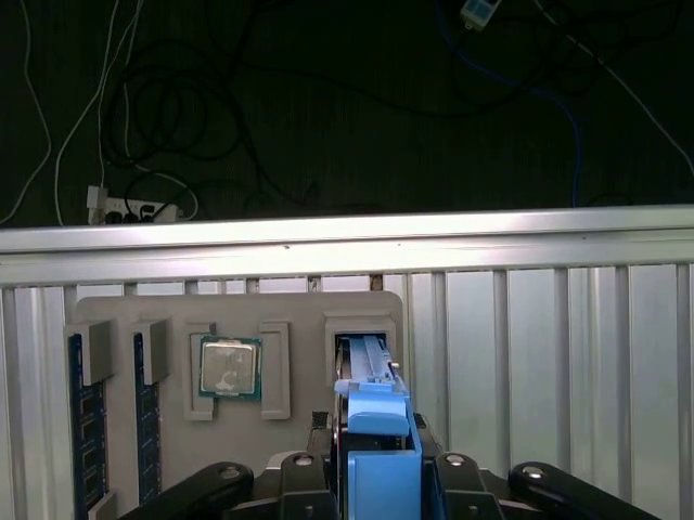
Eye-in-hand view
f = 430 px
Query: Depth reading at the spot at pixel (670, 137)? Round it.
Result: around 1.11 m
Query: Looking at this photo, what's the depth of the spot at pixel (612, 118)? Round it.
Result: around 1.10 m
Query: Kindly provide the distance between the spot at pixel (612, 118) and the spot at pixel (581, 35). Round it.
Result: around 0.23 m
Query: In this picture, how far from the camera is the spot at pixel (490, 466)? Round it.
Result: around 0.28 m
